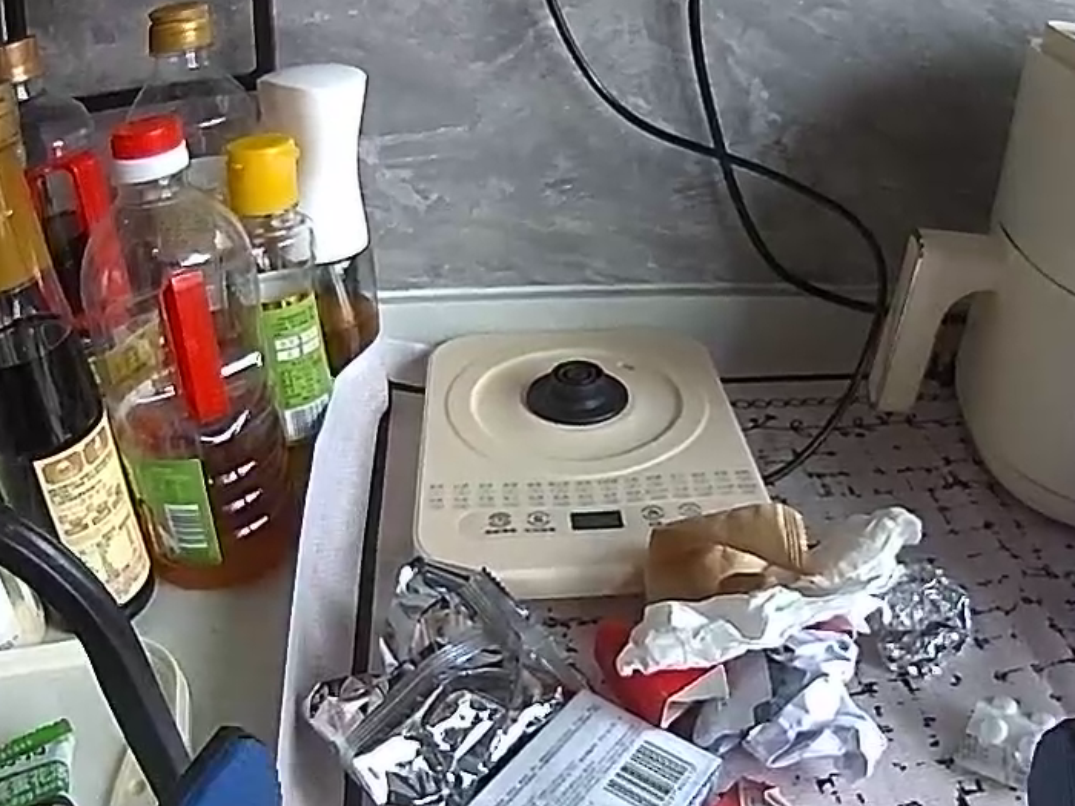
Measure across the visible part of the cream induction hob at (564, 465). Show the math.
Real size ≈ 17.1 cm
Edge pixels: (420, 465), (756, 465)
Apparent size = 756 - 420 = 336 px
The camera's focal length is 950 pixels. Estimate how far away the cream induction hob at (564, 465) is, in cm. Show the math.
Depth = focal length × real size / apparent size = 950 × 17.1 / 336 = 48.3 cm
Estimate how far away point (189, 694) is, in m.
0.369
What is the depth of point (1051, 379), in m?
0.460
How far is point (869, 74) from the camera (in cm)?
53.8
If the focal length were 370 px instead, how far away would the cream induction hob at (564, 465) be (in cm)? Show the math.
Depth = focal length × real size / apparent size = 370 × 17.1 / 336 = 18.8 cm
